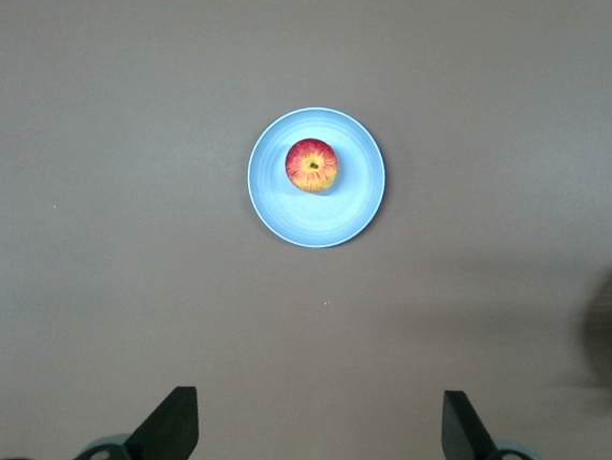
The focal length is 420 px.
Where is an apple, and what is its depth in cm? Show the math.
Pixel: (311, 158)
Endpoints: (292, 146), (331, 185)
Size in the image = √((331 - 292)² + (185 - 146)²) = 55 px
Physical size ≈ 7.3 cm
Depth = focal length · physical size / size in the image = 420 · 7.3 / 55 = 55.7 cm
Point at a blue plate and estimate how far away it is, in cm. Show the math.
Pixel: (323, 219)
Endpoints: (316, 108), (316, 246)
Size in the image = 246 - 108 = 138 px
Physical size ≈ 20.1 cm
Depth = focal length · physical size / size in the image = 420 · 20.1 / 138 = 61.2 cm
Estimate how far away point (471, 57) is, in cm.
59.5
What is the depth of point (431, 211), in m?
0.62
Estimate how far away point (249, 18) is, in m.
0.60
